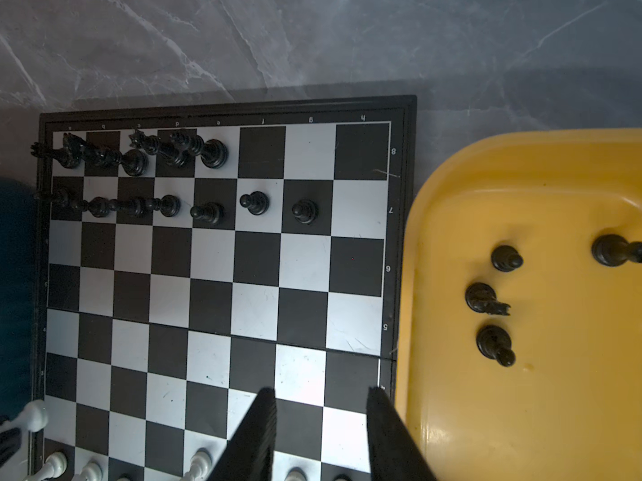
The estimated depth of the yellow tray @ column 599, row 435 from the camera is 0.19 m.
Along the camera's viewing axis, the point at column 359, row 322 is 0.20 m out.
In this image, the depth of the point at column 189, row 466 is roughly 0.23 m.
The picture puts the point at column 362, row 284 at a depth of 0.20 m.
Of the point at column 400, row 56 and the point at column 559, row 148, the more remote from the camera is the point at column 400, row 56.
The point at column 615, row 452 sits 0.18 m from the camera.
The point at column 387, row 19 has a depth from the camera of 0.21 m.
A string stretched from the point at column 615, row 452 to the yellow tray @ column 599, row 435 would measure 0.01 m.
